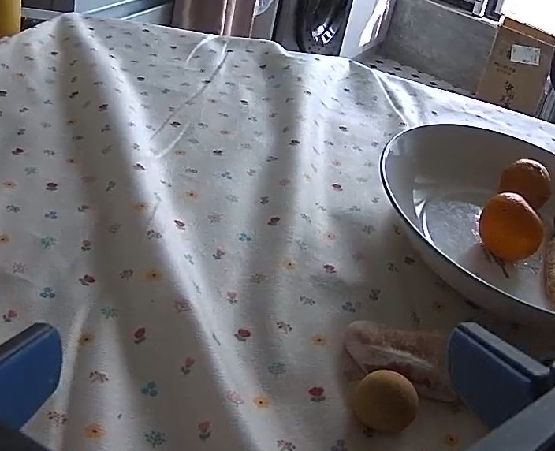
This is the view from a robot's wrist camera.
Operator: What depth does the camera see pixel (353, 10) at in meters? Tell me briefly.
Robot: In camera coordinates, pixel (353, 10) has a depth of 2.22 m.
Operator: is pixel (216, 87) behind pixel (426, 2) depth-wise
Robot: no
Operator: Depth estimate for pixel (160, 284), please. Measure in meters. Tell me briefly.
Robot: The camera is separated from pixel (160, 284) by 0.27 m.
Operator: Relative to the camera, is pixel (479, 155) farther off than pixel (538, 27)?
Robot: no
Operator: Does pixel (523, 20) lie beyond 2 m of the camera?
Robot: yes
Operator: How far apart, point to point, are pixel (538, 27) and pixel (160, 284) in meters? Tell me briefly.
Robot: Measured in 3D, the distance from pixel (538, 27) to pixel (160, 284) is 2.86 m.
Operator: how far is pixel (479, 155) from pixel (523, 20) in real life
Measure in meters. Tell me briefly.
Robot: A straight line from pixel (523, 20) to pixel (479, 155) would be 2.62 m long.
